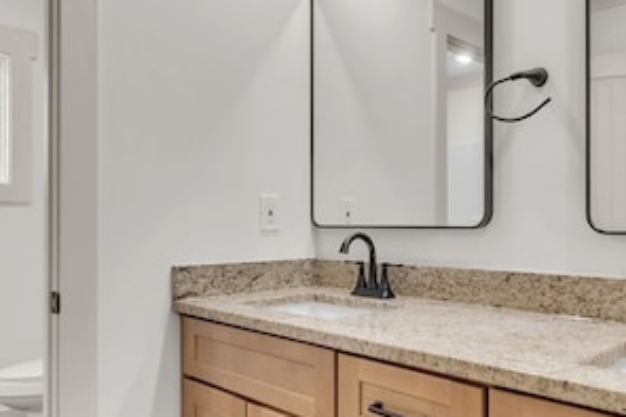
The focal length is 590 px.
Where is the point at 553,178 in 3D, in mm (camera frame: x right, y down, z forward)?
(644, -78, 1507)

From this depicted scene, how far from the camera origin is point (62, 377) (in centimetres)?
163

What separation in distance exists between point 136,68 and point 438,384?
1282mm

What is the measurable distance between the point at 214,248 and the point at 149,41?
25.3 inches

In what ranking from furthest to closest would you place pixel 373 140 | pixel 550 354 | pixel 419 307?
pixel 373 140 > pixel 419 307 > pixel 550 354

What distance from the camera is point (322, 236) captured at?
218 cm

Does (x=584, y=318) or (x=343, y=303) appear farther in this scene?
(x=343, y=303)

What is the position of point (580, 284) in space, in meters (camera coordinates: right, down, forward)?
(0.68, 0.19, 1.40)

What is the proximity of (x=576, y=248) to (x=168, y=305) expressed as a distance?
1.19m

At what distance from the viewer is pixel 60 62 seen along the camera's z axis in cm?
167

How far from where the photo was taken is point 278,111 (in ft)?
6.99

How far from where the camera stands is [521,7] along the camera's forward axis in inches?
63.3

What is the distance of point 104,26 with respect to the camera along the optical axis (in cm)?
176

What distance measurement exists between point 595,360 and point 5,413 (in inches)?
119

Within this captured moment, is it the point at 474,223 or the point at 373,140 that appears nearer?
the point at 474,223

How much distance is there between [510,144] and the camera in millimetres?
1616

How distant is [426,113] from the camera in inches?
72.2

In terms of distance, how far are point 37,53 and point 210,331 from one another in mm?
2300

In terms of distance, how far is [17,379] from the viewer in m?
2.73

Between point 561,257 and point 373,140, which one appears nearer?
point 561,257

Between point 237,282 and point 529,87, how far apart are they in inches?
42.9

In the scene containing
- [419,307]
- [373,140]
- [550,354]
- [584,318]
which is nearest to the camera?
[550,354]

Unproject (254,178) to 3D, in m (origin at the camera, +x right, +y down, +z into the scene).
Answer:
(-0.18, -0.09, 2.05)
